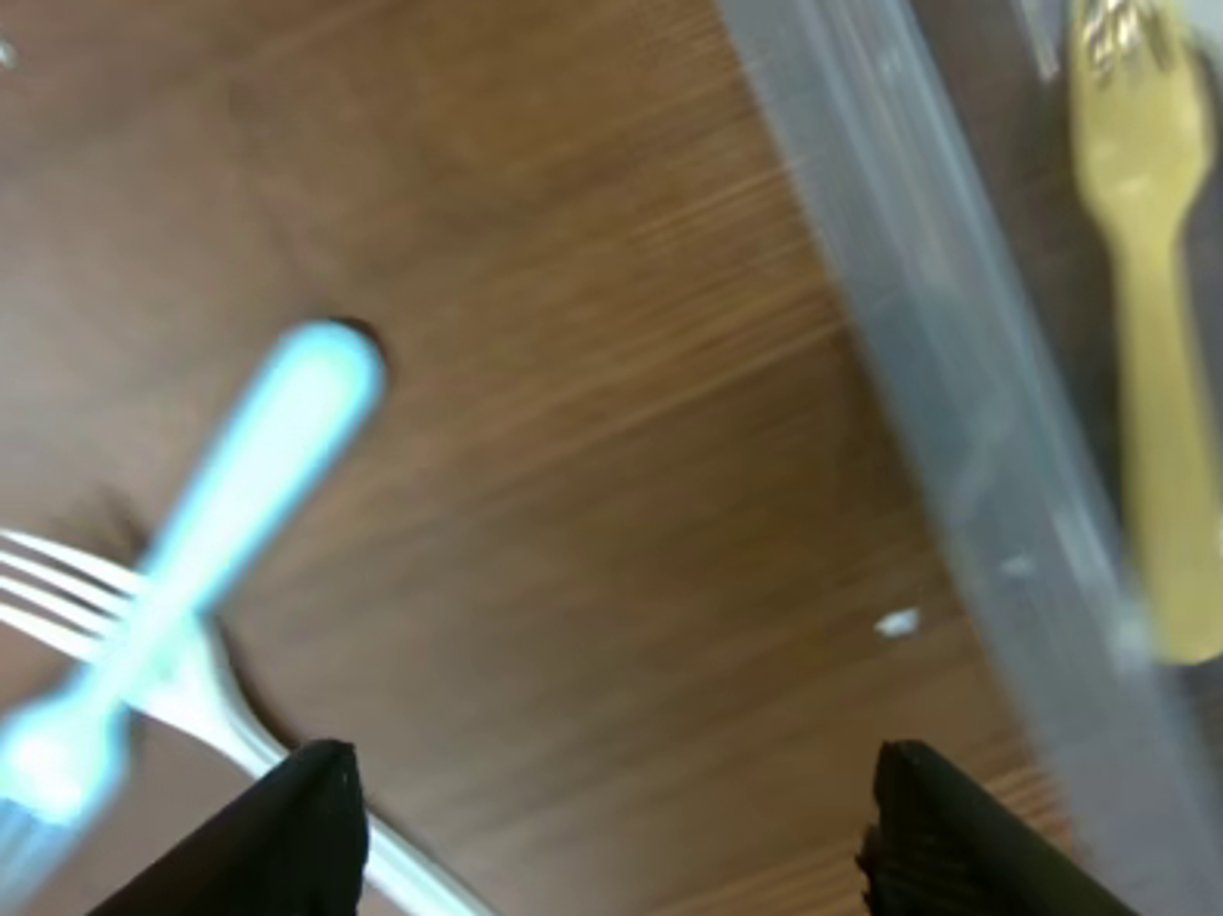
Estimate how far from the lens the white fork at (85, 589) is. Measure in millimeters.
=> 230 millimeters
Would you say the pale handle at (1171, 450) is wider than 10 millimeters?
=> Yes
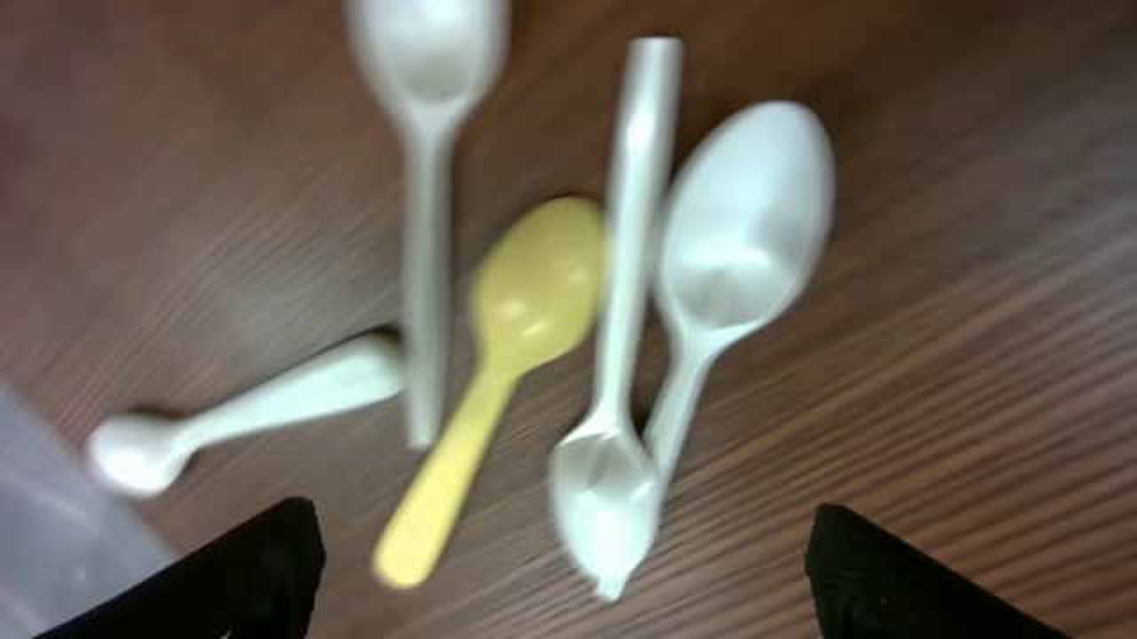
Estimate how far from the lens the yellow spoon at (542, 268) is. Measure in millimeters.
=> 157 millimeters
